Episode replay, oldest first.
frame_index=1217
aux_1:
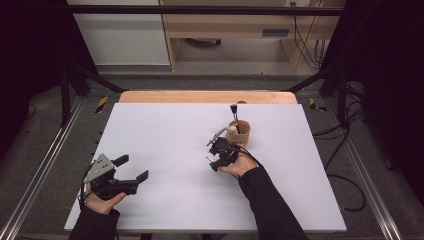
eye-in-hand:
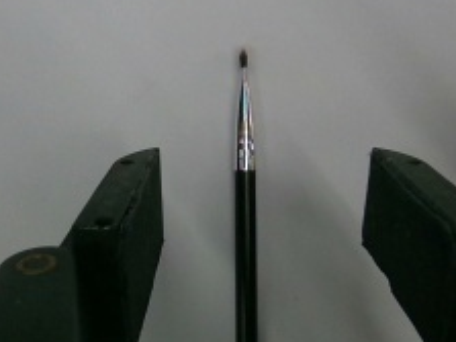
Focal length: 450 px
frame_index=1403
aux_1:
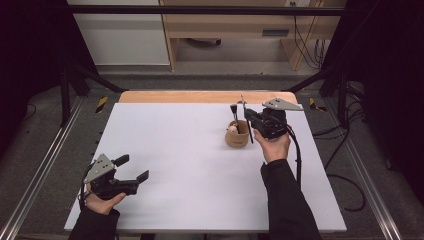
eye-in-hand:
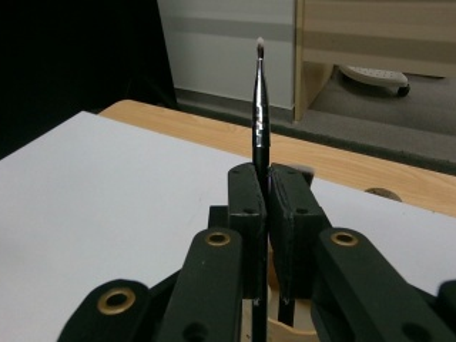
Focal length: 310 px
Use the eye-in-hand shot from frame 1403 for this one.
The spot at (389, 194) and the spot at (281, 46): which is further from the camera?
the spot at (281, 46)
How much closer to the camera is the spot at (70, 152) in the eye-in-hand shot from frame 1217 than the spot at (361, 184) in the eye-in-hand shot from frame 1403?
27.6cm
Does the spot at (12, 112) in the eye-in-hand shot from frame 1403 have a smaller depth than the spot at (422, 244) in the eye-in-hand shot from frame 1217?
no
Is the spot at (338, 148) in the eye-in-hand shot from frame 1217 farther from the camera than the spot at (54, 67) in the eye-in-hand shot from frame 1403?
no
